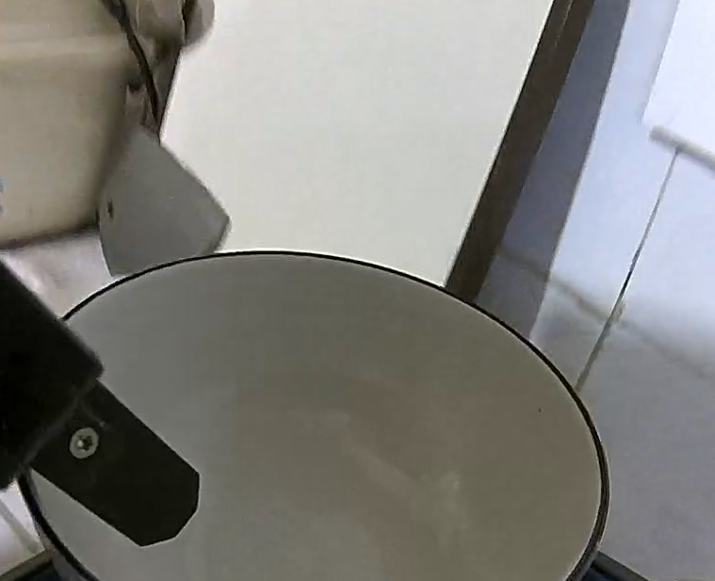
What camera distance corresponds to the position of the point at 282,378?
174 millimetres

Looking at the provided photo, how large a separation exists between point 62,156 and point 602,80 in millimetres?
373

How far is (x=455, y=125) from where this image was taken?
287 millimetres

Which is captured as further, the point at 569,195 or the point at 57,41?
the point at 57,41

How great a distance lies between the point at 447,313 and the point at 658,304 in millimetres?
137

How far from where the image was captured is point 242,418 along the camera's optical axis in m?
0.168

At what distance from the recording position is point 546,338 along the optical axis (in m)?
0.314

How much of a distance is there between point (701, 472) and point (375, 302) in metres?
0.173

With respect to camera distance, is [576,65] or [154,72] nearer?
[576,65]

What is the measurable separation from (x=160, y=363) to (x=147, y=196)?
0.326m

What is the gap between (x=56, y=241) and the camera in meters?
0.496

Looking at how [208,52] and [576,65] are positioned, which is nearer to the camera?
[576,65]

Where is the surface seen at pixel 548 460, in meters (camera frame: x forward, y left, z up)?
(0.141, -0.041, -0.035)

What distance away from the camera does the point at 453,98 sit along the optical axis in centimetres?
28.7

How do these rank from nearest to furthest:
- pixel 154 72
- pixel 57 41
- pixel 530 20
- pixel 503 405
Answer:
pixel 503 405, pixel 530 20, pixel 57 41, pixel 154 72

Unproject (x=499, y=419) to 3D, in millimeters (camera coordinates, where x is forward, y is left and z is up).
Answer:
(158, -33, -29)

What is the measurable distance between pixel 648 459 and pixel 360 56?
0.741 feet

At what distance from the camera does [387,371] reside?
175mm

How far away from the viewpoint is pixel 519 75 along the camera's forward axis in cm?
26.3

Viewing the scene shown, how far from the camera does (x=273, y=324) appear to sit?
6.90 inches

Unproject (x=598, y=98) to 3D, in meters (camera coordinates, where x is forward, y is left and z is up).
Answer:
(0.275, -0.100, 0.082)

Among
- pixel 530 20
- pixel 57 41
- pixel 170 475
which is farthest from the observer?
pixel 57 41

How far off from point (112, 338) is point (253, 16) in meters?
0.294
